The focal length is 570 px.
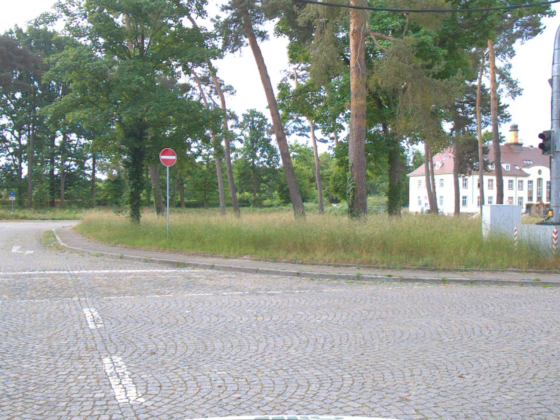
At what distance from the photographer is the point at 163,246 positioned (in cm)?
1875

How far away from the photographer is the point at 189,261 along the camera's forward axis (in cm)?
1584

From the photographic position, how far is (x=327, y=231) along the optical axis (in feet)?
52.8

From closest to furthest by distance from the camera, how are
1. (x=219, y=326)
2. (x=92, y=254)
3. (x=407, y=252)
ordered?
(x=219, y=326) → (x=407, y=252) → (x=92, y=254)

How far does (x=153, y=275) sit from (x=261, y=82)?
13822mm

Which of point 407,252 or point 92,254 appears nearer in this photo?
point 407,252

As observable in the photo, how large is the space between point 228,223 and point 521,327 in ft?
42.0

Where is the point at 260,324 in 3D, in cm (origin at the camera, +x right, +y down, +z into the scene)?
(-26, 145, 753)

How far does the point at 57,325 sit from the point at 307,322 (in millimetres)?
3278

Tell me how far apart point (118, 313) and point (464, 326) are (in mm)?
4829

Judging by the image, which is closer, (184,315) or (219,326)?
(219,326)

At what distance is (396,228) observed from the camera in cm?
1537

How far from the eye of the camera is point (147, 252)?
60.9 ft

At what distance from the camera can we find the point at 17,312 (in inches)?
318

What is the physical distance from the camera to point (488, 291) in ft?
36.0

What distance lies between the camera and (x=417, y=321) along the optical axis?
796cm

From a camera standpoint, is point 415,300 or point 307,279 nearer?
point 415,300

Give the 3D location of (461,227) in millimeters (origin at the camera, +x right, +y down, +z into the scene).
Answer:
(4970, 456, 15591)

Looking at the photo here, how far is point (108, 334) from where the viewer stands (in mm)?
6852

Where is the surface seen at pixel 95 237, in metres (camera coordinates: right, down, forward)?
(-8.11, 1.13, 24.60)

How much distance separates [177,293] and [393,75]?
9219mm

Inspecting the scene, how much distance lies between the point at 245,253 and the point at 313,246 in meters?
2.02

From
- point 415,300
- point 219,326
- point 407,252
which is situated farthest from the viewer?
point 407,252
